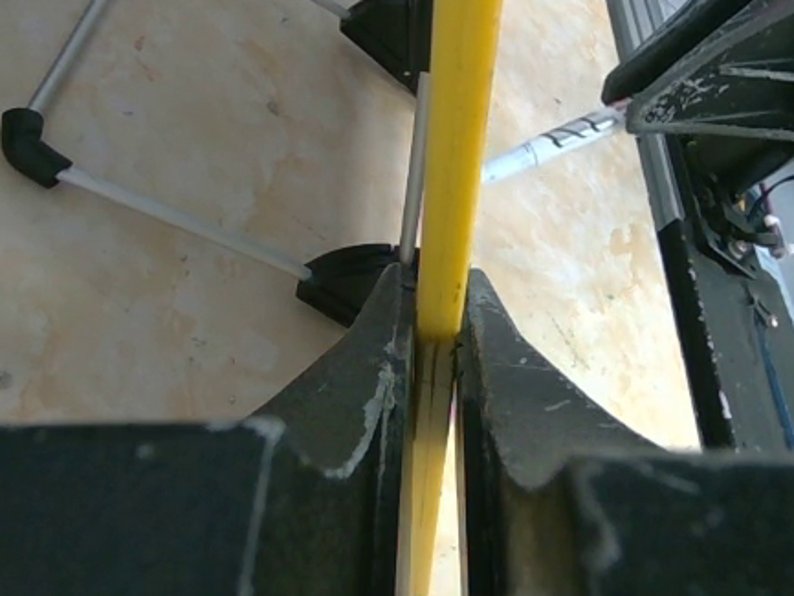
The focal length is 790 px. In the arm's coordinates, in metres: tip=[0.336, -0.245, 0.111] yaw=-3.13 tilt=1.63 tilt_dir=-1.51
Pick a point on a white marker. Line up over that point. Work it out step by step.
White marker: at (596, 125)
Spot straight below the gripper: (196, 477)
Offset right in the image ≈ 0.085 m
Offset up in the image ≈ 0.120 m
Image right, in the arm's axes = (cos(yaw), sin(yaw)) = (cos(-3.13), sin(-3.13)) = (-1.000, -0.012)
Image up, in the arm's axes = (-sin(yaw), cos(yaw)) = (0.012, -1.000)
Move = offset right × image right + offset up × image up = 0.085 × (-1.000, -0.012) + 0.120 × (0.012, -1.000) = (-0.084, -0.121) m
Target = tip + move = (0.336, -0.245) + (-0.084, -0.121) = (0.252, -0.366) m
Distance to move = √((-0.084)² + (-0.121)²) = 0.147 m
Lined up to begin with (within 0.02 m)? 0.147 ≥ 0.02, so no
